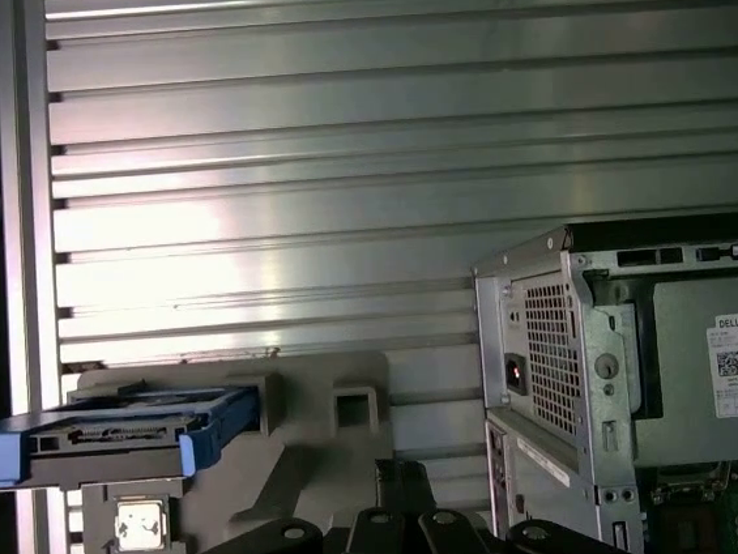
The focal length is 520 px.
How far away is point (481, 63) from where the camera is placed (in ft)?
1.27

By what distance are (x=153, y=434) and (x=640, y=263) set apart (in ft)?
0.69

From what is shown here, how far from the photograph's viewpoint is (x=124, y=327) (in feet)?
1.21

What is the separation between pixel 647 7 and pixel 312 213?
0.979 feet

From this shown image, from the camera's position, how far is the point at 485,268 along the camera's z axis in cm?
34.1

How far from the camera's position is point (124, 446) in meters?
0.21

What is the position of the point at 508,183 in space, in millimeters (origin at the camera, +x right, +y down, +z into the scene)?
(103, -69, 383)

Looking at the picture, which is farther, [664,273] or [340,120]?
[340,120]

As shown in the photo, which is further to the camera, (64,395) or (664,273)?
(64,395)

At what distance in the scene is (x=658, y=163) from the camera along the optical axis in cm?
38.6

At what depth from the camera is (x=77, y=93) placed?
0.38 m

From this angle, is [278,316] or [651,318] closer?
[651,318]

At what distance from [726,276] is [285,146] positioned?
0.28 metres

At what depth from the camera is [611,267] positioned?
0.21 meters

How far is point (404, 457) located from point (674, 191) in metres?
0.28

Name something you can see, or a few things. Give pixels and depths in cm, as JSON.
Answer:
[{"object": "open computer case", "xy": [627, 359], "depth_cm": 20.2}, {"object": "grey fixture", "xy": [332, 417], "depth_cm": 32.4}, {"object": "disk", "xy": [103, 427], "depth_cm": 21.7}]

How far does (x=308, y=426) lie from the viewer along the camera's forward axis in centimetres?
36.1

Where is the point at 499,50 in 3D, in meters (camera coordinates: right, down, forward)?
(0.098, -0.170, 0.389)
